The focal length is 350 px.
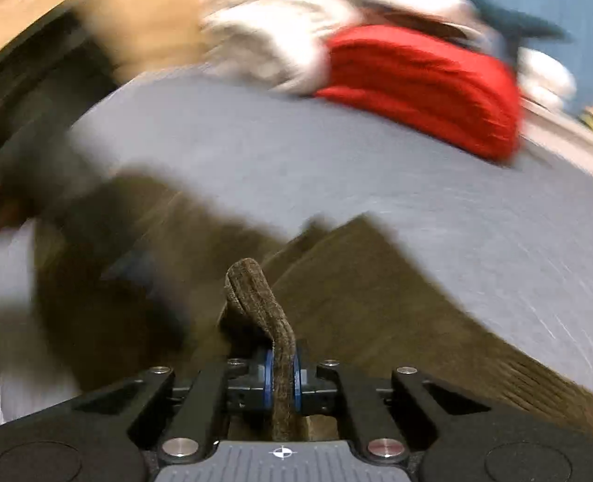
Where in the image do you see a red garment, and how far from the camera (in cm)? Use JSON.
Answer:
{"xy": [426, 88], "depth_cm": 75.2}

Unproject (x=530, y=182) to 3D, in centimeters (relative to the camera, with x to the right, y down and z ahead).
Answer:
(57.6, -15.4, 70.9)

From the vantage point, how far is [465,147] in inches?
30.64

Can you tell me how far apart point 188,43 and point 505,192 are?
1194 millimetres

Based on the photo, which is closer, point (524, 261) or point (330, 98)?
point (524, 261)

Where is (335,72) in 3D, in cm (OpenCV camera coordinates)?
(11.3, -48.0, 90.9)

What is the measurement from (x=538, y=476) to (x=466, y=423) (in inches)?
0.85

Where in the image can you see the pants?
(360, 287)

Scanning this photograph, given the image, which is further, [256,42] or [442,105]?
[256,42]

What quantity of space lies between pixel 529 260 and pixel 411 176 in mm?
267

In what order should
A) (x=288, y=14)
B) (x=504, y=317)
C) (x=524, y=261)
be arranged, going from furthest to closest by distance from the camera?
(x=288, y=14) > (x=524, y=261) > (x=504, y=317)

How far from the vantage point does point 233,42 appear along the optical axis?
1.059m

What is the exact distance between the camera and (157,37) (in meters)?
1.056

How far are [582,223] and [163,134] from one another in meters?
0.943

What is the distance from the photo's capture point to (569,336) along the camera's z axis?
317mm

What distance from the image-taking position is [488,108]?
68.2 centimetres

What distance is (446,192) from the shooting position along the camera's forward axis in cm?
58.0

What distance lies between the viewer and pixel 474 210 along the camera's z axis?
536 mm

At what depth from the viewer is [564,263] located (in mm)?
439

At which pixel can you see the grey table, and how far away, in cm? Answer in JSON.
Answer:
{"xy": [380, 153], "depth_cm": 69.1}
